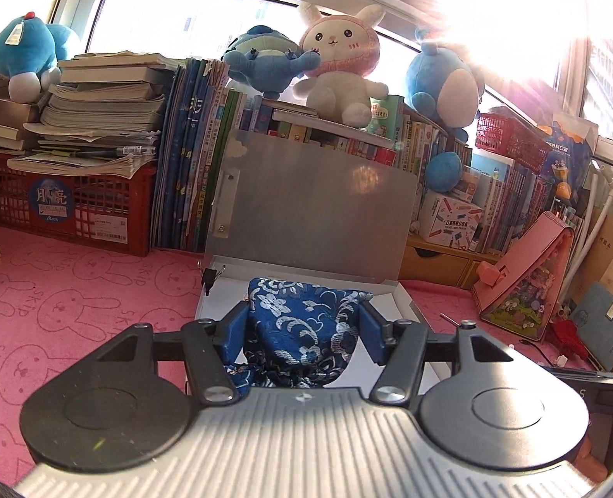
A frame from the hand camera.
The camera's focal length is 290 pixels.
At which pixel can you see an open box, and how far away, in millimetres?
x=405, y=302, 425 mm
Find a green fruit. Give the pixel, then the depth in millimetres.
This photo doesn't show any green fruit.
